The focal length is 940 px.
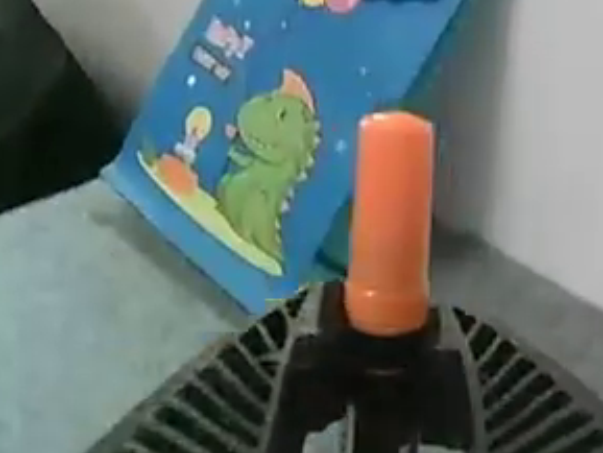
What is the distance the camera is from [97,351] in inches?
21.19

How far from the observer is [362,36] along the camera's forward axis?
0.54 metres

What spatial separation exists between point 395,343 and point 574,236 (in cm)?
44.4

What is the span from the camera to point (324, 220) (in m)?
0.54

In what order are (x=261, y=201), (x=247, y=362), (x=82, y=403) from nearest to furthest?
(x=247, y=362) → (x=82, y=403) → (x=261, y=201)

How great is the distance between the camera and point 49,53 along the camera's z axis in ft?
2.63

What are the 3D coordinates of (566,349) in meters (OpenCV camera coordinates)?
(0.144, 0.068, 0.509)

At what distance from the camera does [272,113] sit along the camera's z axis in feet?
1.89

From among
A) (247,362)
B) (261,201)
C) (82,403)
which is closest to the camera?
(247,362)

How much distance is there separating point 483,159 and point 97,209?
259 mm

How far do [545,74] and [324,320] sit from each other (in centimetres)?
42.5

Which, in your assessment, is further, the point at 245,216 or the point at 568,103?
the point at 245,216

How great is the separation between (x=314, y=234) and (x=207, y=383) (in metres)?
0.43

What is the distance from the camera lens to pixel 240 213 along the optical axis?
57.4 cm

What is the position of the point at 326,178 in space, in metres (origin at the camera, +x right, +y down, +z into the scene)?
(0.014, -0.027, 0.541)

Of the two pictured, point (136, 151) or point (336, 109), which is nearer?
point (336, 109)

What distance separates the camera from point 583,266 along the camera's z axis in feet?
1.77

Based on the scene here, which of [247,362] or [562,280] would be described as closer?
[247,362]

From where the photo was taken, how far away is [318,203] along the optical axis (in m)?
0.54

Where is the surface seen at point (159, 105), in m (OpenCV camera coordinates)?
(-0.093, -0.081, 0.641)

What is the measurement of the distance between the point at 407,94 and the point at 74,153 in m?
0.40

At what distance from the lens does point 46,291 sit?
23.02 inches
